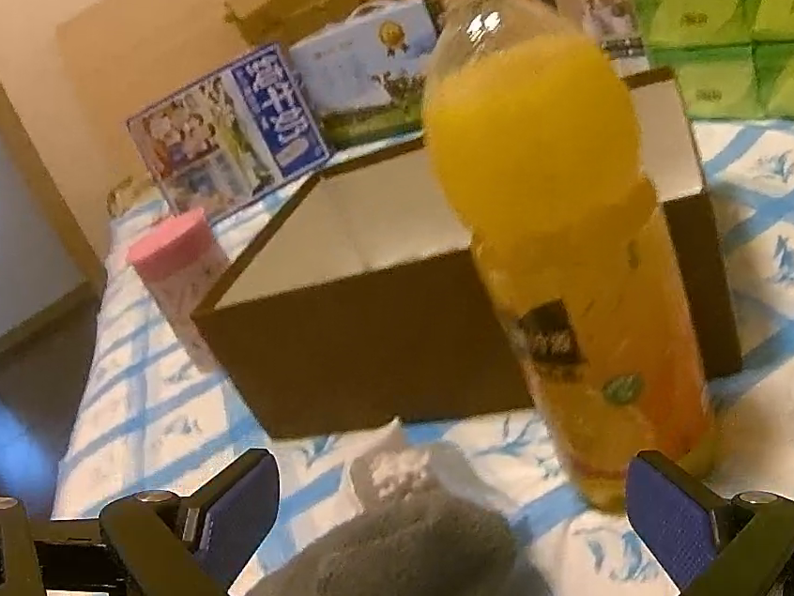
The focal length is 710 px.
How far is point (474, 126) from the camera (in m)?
0.260
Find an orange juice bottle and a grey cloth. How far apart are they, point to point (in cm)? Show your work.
Orange juice bottle: pixel (528, 116), depth ≈ 25.0 cm
Grey cloth: pixel (414, 573), depth ≈ 26.9 cm
Difference in the image plane ≈ 18.3 cm
Depth difference = 26.9 - 25.0 = 1.9 cm
Straight-line distance = √(difference in the image plane² + depth difference²) = √(18.3² + 1.9²) = 18.4 cm
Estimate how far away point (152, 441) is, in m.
0.570
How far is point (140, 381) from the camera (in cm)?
68.7
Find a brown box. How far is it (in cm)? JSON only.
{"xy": [357, 315], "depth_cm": 41.5}
